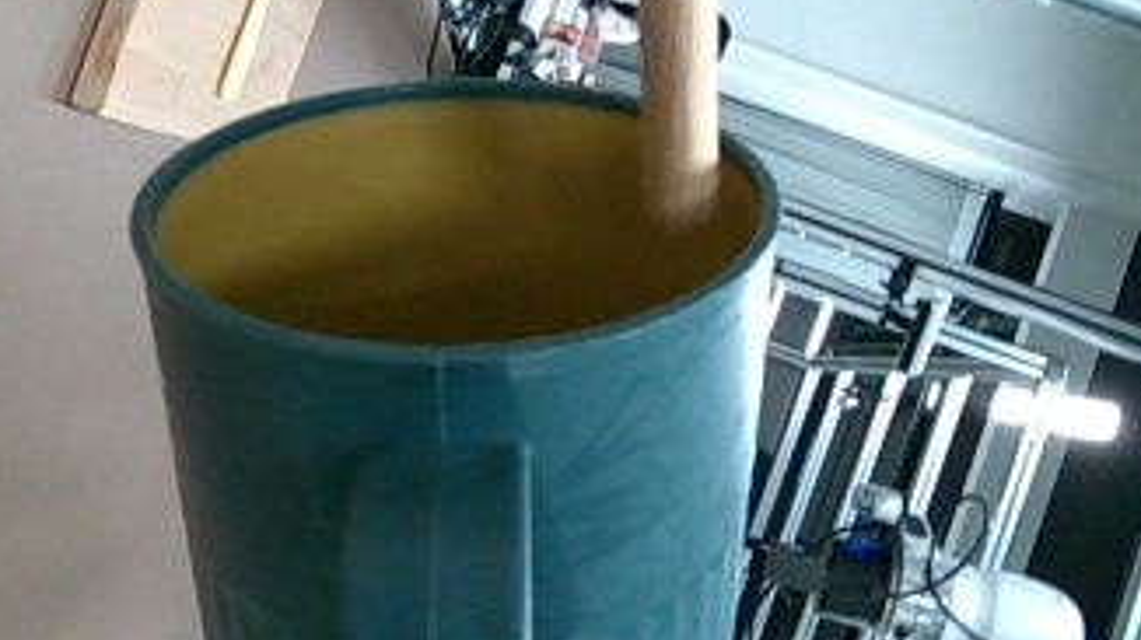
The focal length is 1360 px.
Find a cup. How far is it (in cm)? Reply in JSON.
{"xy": [467, 386], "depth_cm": 12.7}
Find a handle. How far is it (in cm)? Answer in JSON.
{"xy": [435, 568], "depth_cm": 11.9}
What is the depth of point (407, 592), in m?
0.118
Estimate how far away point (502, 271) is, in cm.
20.0
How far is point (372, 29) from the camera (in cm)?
122.6
